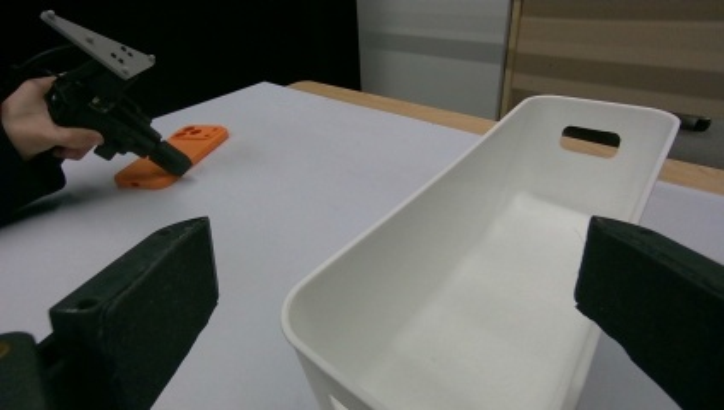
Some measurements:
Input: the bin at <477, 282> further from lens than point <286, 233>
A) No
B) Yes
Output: A) No
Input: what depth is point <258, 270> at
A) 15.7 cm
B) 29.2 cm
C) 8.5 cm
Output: B) 29.2 cm
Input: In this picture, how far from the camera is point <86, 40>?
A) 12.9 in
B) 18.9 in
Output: A) 12.9 in
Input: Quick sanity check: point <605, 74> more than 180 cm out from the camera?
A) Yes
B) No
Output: B) No
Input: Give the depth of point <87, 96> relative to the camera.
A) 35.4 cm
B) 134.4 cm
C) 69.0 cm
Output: A) 35.4 cm
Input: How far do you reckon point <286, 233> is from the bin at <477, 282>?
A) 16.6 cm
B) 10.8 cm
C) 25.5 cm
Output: A) 16.6 cm
